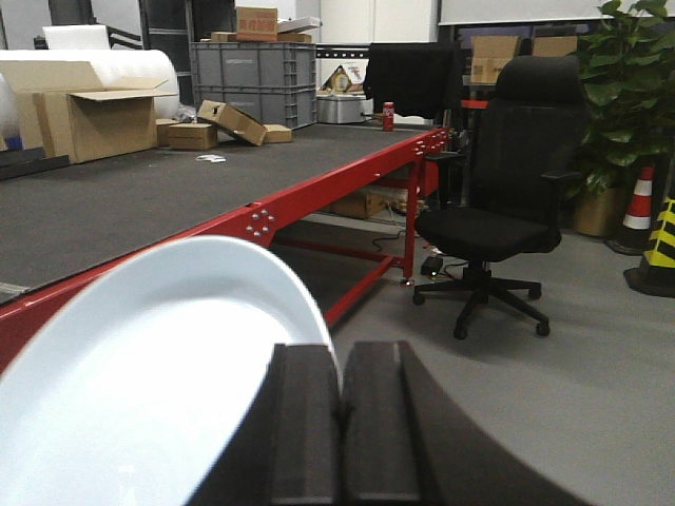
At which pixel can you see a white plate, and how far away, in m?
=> column 159, row 369, 0.22 meters
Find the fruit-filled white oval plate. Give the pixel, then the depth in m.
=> I can't tell, because I don't see any fruit-filled white oval plate.
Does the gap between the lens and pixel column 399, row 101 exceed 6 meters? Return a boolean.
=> False
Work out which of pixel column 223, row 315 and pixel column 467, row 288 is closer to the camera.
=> Pixel column 223, row 315
